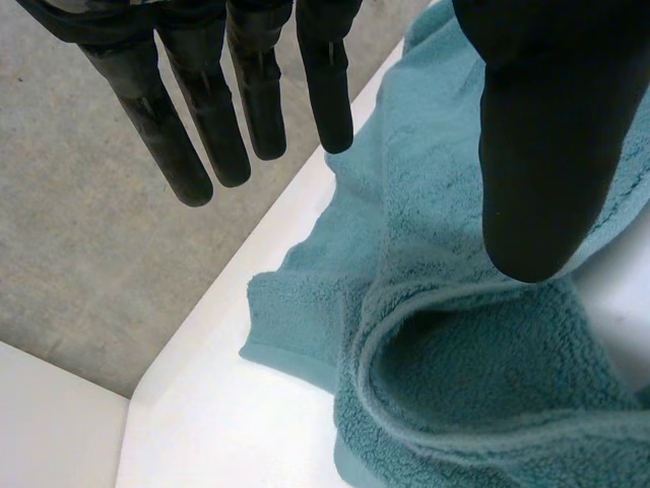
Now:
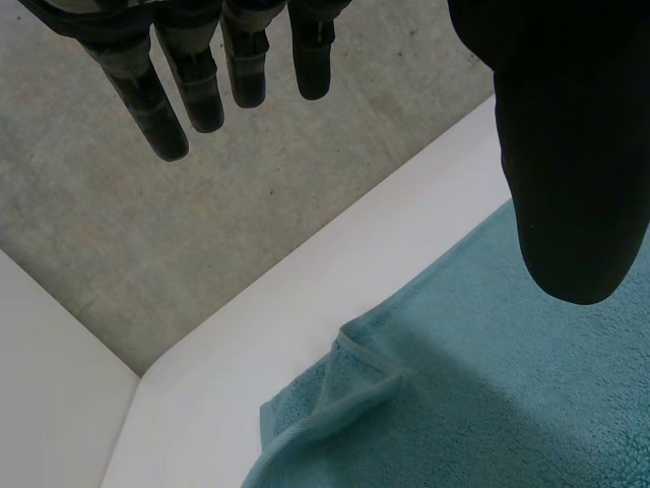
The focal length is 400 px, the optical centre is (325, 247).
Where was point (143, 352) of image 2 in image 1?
[125, 374]
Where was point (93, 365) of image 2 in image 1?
[77, 401]
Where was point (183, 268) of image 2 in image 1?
[141, 285]
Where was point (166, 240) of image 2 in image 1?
[115, 262]
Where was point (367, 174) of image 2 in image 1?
[299, 146]
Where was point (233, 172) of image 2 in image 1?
[163, 177]
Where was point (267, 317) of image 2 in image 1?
[231, 313]
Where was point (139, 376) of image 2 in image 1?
[128, 398]
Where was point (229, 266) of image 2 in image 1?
[186, 271]
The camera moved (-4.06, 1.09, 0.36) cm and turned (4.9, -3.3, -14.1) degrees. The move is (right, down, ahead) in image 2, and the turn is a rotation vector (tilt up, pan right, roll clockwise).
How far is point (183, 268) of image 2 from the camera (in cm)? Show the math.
Same point in image 1: (141, 285)
Lens distortion: small
Corrected for the turn = (141, 285) rotated by (-4.9, 3.3, 14.1) degrees = (159, 276)
Parallax in x = 159 - 183 = -24 px
Pixels from centre = 159 - 325 = -166 px
Depth = (focal length * move right - pixels from centre * move ahead) / parallax = (400 * (-4.06) - (-166) * 0.36) / (-24) = (-1624 - (-59.76)) / (-24) = -1564.24 / (-24) = 65.2 cm
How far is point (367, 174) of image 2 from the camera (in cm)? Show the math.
Same point in image 1: (299, 146)
Lens distortion: small
Corrected for the turn = (299, 146) rotated by (-4.9, 3.3, 14.1) degrees = (343, 181)
Parallax in x = 343 - 367 = -24 px
Pixels from centre = 343 - 325 = 18 px
Depth = (focal length * move right - pixels from centre * move ahead) / parallax = (400 * (-4.06) - 18 * 0.36) / (-24) = (-1624 - 6.48) / (-24) = -1630.48 / (-24) = 67.9 cm
